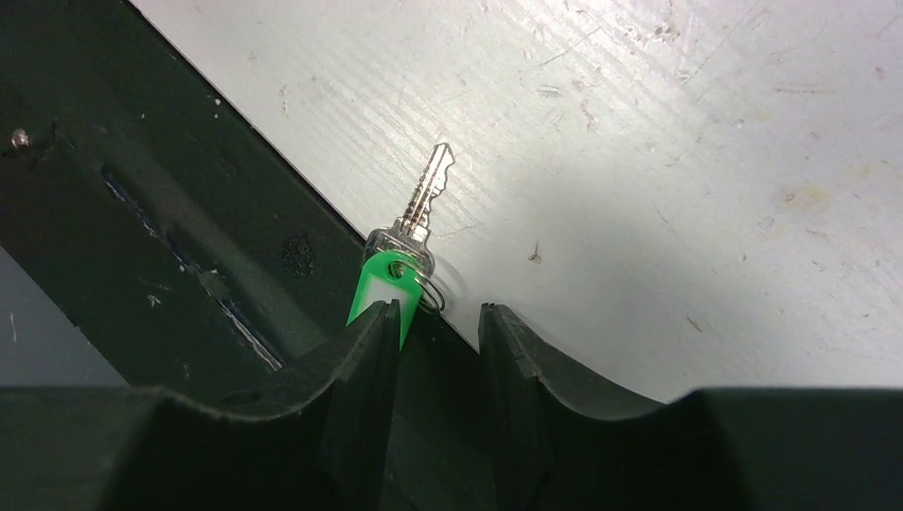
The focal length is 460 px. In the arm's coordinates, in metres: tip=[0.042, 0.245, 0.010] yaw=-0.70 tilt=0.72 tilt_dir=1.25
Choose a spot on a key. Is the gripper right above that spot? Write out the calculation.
Key: pixel (406, 236)
Spot straight below the gripper: (445, 305)
Gap right in the image ≈ -0.013 m
Gap up in the image ≈ 0.023 m
Image right, in the arm's axes = (cos(yaw), sin(yaw)) = (cos(-0.70), sin(-0.70)) = (0.765, -0.644)
Image up, in the arm's axes = (-sin(yaw), cos(yaw)) = (0.644, 0.765)
Move = gap right × image right + gap up × image up = -0.013 × (0.765, -0.644) + 0.023 × (0.644, 0.765) = (0.005, 0.026) m
Goal = tip + move = (0.042, 0.245) + (0.005, 0.026) = (0.047, 0.271) m
Length of the move = √(0.005² + 0.026²) = 0.026 m
Lined up (within 0.02 m)? 0.026 ≥ 0.02, so no
